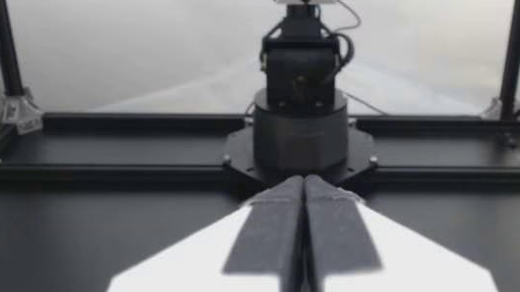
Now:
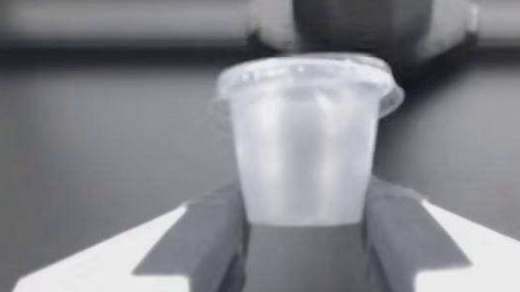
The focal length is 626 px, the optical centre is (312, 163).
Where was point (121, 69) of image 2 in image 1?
[134, 188]
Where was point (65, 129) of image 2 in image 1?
[100, 229]
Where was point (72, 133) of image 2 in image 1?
[105, 232]
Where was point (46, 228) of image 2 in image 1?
[96, 291]
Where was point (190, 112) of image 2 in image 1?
[184, 217]
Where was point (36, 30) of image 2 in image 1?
[69, 161]
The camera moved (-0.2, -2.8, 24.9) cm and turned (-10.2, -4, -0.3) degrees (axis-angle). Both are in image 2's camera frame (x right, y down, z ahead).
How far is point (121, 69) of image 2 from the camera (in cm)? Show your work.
Match in image 1: (134, 188)
Lens distortion: small
Without the rotation = (134, 188) rotated by (10.2, 4, 0.3) degrees = (179, 76)
Disparity in x = 179 - 121 = 58 px
Pixels from centre = 179 - 312 = -133 px
Depth = (focal length * move right - pixels from centre * move ahead) / disparity = (626 * (-0.2) - (-133) * 24.9) / 58 = (-125.2 - (-3311.7)) / 58 = 3186.5 / 58 = 54.9 cm
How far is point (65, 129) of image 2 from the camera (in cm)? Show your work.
Match in image 1: (100, 229)
Lens distortion: small
Without the rotation = (100, 229) rotated by (10.2, 4, 0.3) degrees = (148, 116)
Disparity in x = 148 - 65 = 83 px
Pixels from centre = 148 - 312 = -164 px
Depth = (focal length * move right - pixels from centre * move ahead) / disparity = (626 * (-0.2) - (-164) * 24.9) / 83 = (-125.2 - (-4083.6)) / 83 = 3958.4 / 83 = 47.7 cm
